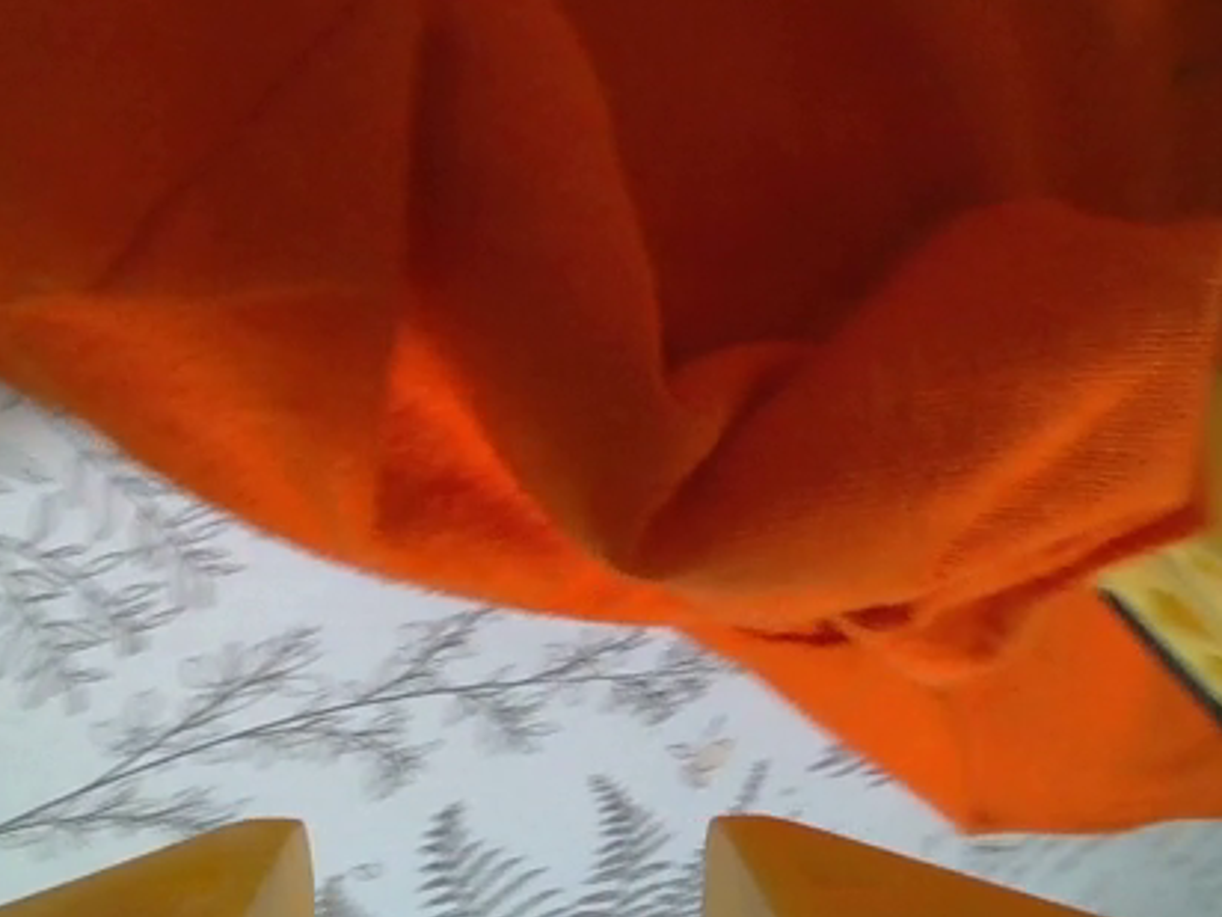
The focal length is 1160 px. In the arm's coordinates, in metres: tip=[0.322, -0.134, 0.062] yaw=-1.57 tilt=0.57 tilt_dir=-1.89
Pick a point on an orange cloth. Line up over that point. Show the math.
Orange cloth: at (707, 182)
Going straight down, the gripper lands at: (295, 560)
Offset right in the image ≈ 0.052 m
Offset up in the image ≈ 0.031 m
Image right, in the arm's axes = (cos(yaw), sin(yaw)) = (cos(-1.57), sin(-1.57)) = (0.001, -1.000)
Image up, in the arm's axes = (-sin(yaw), cos(yaw)) = (1.000, 0.001)
Move = offset right × image right + offset up × image up = 0.052 × (0.001, -1.000) + 0.031 × (1.000, 0.001) = (0.031, -0.052) m
Goal = tip + move = (0.322, -0.134) + (0.031, -0.052) = (0.353, -0.186) m
Length of the move = √(0.031² + (-0.052)²) = 0.061 m
Lined up to begin with (within 0.02 m)? 0.061 ≥ 0.02, so no
